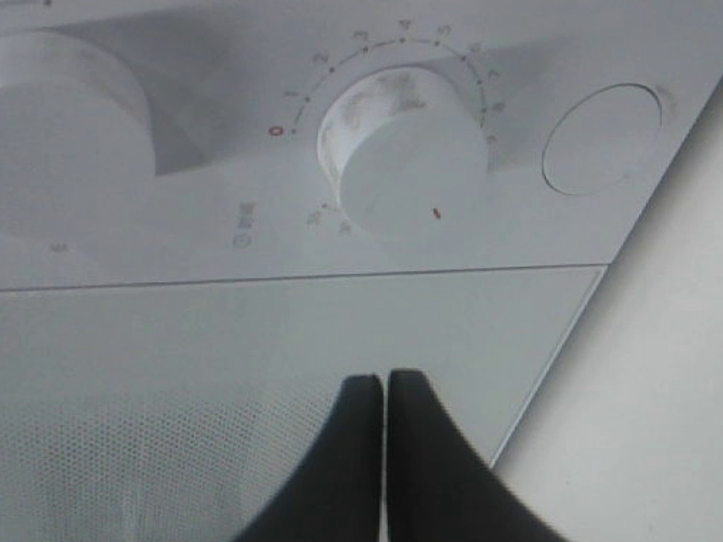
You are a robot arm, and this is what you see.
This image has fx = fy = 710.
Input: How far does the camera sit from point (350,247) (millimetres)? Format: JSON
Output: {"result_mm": 188}
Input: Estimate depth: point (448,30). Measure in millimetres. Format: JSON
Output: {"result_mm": 153}
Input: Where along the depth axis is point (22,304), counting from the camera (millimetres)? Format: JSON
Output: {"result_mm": 172}
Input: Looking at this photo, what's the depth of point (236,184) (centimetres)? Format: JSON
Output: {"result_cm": 16.4}
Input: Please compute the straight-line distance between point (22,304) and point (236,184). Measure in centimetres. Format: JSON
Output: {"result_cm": 5.9}
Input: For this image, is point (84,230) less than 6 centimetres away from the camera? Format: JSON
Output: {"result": false}
